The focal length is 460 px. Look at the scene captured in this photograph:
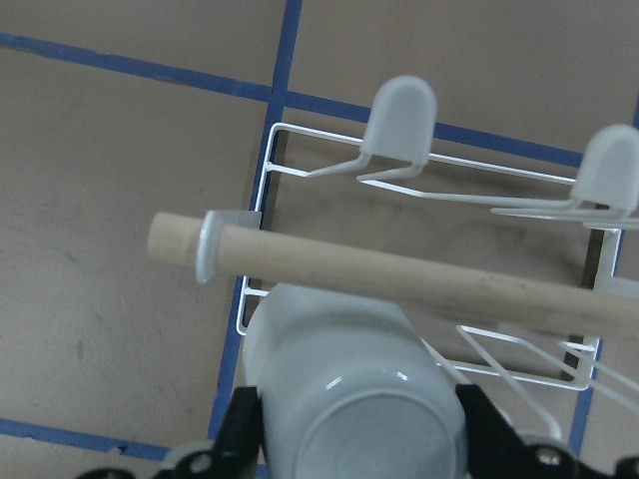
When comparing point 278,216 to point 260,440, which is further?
point 278,216

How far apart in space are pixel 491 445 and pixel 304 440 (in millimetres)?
49

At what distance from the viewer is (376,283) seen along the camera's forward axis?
123 mm

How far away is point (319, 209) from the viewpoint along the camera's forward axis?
29.6cm

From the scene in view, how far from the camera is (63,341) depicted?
294 mm

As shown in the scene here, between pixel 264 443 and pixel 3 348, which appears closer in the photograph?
pixel 264 443

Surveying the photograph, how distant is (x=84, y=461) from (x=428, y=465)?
260 millimetres

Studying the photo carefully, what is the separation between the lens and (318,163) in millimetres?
295

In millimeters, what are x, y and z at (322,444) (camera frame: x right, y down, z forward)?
(0, 55, 125)

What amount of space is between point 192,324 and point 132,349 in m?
0.04

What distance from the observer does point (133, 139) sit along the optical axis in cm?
29.0

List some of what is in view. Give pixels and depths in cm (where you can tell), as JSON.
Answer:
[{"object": "white wire rack", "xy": [402, 114]}, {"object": "wooden dowel", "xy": [400, 268], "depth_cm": 12.4}]

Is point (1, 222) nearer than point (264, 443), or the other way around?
point (264, 443)

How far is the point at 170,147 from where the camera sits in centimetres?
29.1

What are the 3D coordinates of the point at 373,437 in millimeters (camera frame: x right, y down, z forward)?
(14, 54, 126)

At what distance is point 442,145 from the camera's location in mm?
299

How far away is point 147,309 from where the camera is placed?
29.5cm

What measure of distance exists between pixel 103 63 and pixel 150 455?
0.822ft
